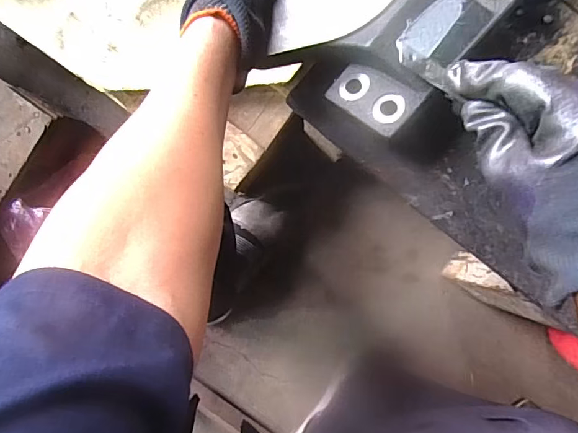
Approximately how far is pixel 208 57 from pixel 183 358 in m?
0.185

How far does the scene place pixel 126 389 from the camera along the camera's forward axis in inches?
5.21

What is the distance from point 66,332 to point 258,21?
0.848ft

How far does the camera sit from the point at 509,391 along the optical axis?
2.146ft

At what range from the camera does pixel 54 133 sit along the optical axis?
0.547 meters

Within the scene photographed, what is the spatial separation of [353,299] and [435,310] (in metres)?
0.112

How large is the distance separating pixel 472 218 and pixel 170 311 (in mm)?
276

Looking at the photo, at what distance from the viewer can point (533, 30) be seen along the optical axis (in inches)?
14.76

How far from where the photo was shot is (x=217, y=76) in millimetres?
273

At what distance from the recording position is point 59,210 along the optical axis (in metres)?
0.178

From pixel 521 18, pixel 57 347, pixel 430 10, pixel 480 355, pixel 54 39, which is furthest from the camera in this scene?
pixel 480 355

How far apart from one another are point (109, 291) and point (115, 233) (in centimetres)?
2.6

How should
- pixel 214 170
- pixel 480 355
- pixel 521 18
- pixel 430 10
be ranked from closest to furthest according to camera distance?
pixel 214 170
pixel 430 10
pixel 521 18
pixel 480 355

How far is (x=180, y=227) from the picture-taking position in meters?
0.196

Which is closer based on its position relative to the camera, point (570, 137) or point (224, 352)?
point (570, 137)

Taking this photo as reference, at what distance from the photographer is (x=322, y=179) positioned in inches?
26.03

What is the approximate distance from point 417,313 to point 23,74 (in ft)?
2.218

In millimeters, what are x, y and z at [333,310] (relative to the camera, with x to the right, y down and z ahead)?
(62, 143, 700)

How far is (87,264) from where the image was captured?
0.166 metres

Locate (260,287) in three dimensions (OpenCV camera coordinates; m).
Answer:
(-0.047, 0.108, 0.675)

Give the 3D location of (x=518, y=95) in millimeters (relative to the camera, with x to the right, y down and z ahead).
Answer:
(127, -69, 282)

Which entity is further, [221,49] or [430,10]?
[430,10]
